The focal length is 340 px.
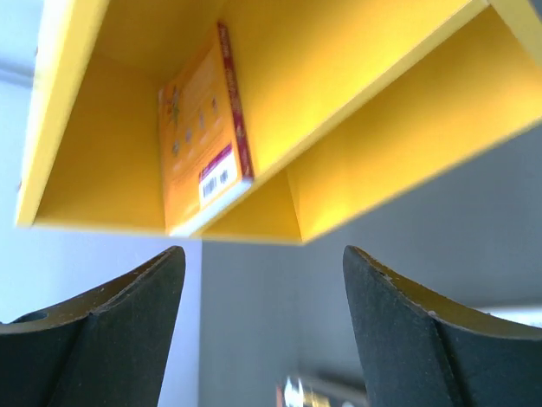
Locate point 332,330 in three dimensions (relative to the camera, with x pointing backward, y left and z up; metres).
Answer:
(-0.443, -0.081, -0.167)

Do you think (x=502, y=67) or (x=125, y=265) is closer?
(x=502, y=67)

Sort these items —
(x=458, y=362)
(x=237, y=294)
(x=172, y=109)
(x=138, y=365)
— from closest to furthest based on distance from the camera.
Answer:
(x=458, y=362), (x=138, y=365), (x=172, y=109), (x=237, y=294)

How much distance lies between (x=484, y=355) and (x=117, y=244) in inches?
27.85

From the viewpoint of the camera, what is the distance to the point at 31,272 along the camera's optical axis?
57.9 centimetres

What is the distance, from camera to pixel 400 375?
8.7 centimetres

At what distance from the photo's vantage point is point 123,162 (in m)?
0.36

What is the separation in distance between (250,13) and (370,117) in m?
0.19

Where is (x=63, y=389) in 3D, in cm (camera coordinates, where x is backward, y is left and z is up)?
(-6.1, 3.8, -3.4)

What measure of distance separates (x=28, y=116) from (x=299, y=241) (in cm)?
53.2

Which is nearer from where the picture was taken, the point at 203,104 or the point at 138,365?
the point at 138,365

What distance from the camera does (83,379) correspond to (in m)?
0.07

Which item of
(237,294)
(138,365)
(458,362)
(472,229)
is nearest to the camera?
(458,362)

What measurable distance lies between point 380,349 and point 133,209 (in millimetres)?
307

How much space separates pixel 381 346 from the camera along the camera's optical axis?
0.330ft

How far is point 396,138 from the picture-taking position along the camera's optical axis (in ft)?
1.30

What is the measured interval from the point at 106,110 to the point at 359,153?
304 mm

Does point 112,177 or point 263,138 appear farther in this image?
point 112,177

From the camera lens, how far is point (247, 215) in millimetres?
447

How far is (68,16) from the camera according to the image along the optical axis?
0.15m

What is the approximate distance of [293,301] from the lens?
50.8 cm

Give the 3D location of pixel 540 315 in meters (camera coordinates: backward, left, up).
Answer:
(-0.260, -0.210, -0.087)

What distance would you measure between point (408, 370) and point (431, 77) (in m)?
0.37
